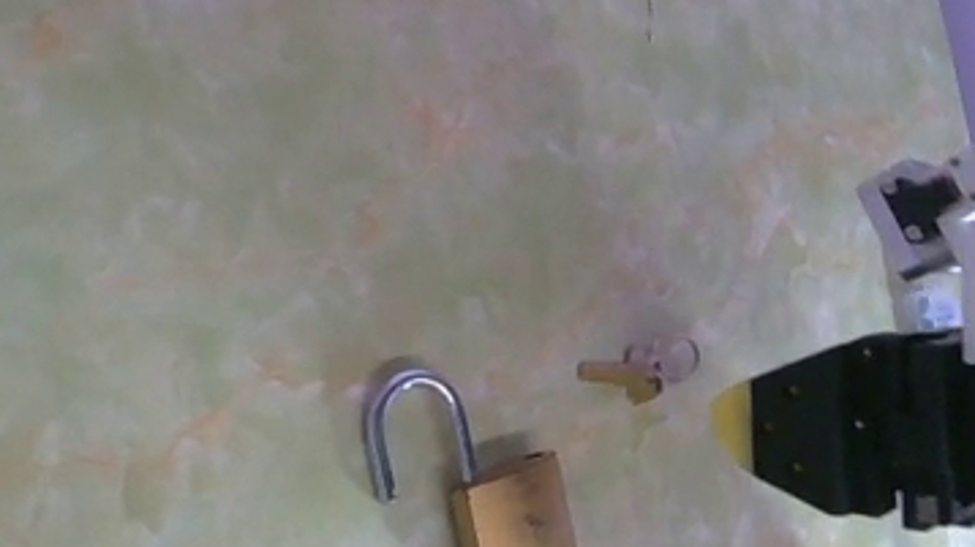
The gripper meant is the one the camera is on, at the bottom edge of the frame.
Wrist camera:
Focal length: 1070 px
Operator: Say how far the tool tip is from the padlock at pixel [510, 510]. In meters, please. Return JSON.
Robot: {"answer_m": 0.283}
